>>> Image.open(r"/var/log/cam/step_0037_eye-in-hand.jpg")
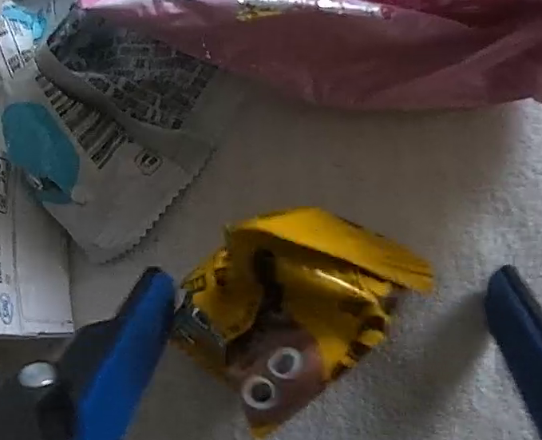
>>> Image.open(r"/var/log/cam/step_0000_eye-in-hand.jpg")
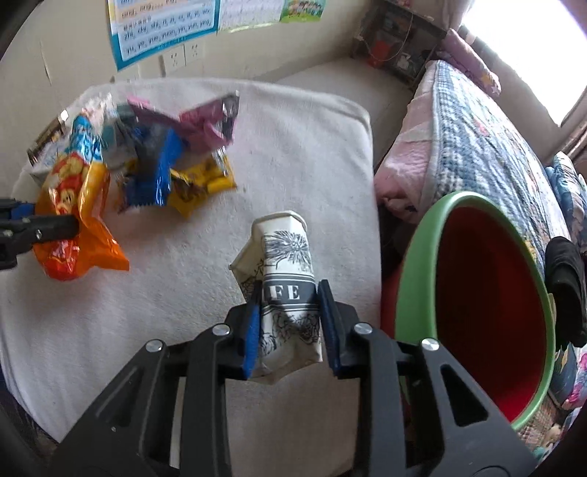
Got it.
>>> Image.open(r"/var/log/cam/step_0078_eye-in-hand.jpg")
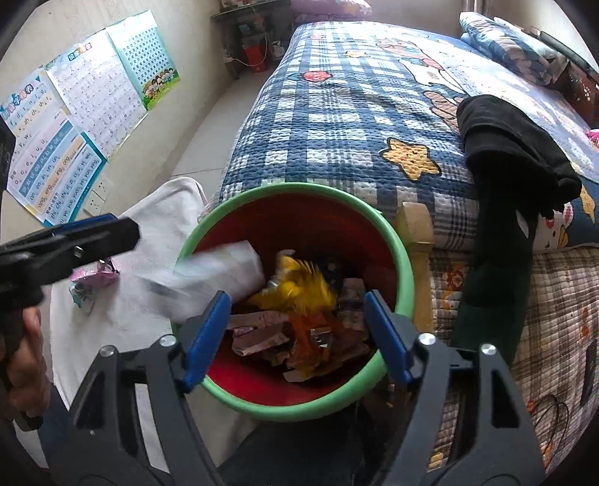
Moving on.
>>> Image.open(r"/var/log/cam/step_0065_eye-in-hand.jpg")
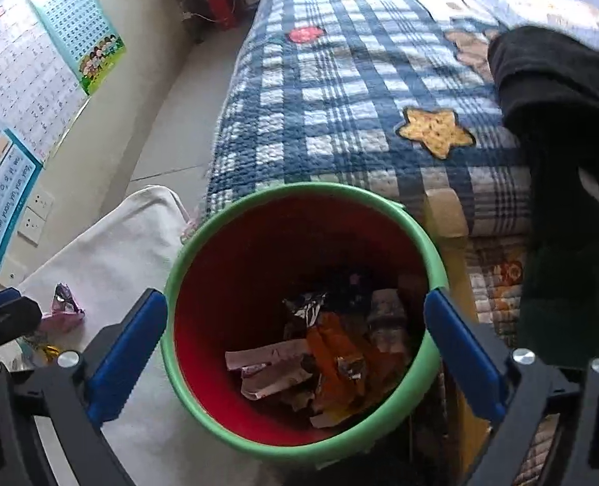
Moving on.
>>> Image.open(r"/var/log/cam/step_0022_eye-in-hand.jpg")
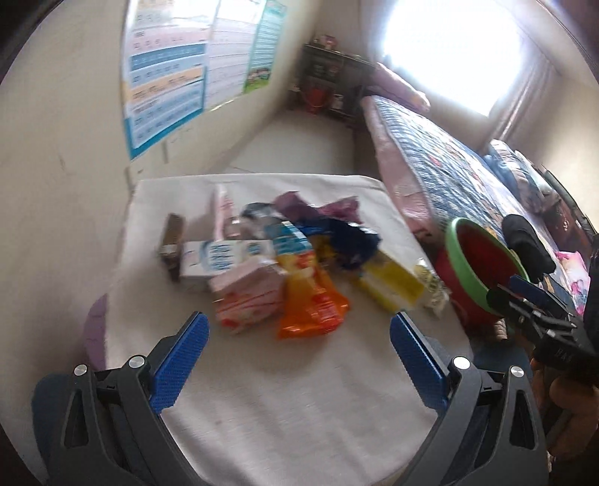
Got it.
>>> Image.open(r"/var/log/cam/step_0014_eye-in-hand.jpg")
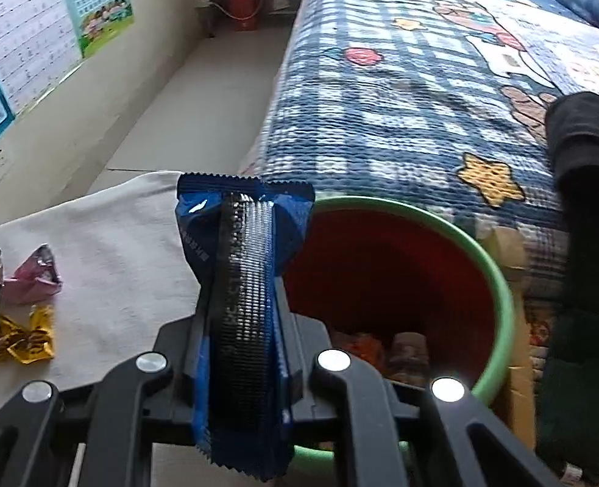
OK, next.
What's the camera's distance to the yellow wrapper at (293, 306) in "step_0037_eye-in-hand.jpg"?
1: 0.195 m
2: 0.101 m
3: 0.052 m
2

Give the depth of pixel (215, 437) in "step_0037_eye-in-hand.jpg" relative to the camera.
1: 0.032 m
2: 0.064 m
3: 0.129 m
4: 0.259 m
3

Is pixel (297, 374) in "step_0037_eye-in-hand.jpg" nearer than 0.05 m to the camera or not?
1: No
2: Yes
1

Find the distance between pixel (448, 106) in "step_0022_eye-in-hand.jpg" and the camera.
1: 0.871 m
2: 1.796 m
2

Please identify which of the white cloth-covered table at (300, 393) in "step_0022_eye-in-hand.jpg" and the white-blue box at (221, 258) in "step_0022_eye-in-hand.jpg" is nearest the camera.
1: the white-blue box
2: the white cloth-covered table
2

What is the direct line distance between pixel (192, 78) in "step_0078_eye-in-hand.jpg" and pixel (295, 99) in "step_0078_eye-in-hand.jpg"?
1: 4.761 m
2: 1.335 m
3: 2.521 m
2

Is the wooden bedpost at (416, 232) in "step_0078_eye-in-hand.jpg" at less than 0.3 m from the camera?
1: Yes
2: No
1

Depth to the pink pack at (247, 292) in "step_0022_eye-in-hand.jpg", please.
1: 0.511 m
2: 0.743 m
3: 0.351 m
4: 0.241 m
4

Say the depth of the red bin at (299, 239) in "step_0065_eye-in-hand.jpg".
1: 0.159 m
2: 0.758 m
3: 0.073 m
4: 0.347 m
4

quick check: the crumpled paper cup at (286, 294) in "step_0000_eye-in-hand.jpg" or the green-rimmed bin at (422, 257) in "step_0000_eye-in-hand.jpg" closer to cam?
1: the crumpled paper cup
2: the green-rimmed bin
1

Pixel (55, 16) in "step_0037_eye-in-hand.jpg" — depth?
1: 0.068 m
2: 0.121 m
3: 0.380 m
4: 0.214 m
2

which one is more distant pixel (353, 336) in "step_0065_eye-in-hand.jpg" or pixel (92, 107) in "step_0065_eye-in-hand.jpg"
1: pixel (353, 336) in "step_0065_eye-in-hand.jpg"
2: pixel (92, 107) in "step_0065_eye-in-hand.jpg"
2

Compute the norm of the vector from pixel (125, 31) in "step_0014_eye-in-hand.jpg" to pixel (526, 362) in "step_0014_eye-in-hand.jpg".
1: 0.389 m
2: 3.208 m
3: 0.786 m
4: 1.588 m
4

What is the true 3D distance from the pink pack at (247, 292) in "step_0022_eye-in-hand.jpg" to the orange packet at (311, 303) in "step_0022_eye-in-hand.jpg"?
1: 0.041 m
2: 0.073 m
2

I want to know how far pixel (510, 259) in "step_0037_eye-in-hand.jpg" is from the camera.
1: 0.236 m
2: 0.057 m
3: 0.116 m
3

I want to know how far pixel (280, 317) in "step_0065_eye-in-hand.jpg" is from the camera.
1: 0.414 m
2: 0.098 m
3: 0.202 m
1

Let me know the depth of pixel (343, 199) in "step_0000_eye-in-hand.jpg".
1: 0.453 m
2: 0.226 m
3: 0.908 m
2

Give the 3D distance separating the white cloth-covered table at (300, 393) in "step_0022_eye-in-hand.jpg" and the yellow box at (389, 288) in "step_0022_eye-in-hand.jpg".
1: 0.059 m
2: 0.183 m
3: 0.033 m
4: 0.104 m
2

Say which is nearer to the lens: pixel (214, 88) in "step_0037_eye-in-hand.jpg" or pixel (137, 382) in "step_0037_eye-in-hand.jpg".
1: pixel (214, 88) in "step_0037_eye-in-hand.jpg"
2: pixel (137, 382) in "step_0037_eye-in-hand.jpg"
2

